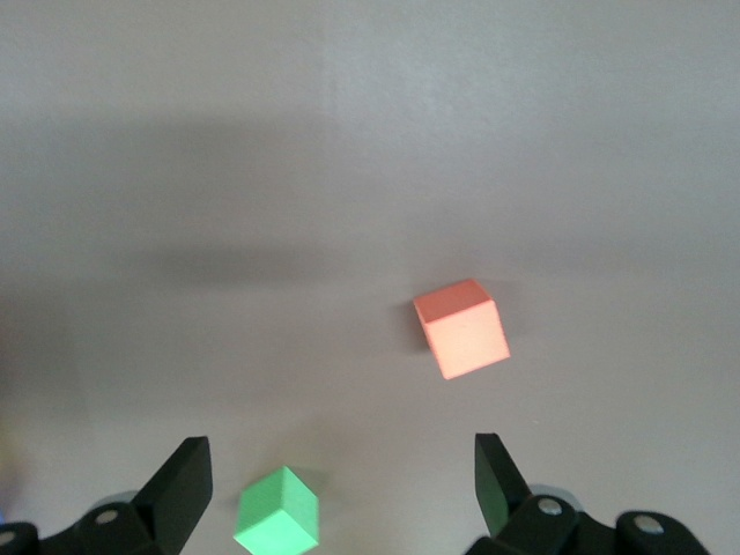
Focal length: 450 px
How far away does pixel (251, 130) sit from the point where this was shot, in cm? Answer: around 36.6 centimeters
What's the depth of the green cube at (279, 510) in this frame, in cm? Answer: around 43.7 centimeters
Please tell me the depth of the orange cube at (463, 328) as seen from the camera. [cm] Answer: around 38.9 centimeters
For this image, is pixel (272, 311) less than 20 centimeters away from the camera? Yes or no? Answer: no
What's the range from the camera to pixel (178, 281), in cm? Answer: around 40.3 centimeters
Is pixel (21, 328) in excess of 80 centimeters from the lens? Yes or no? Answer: no
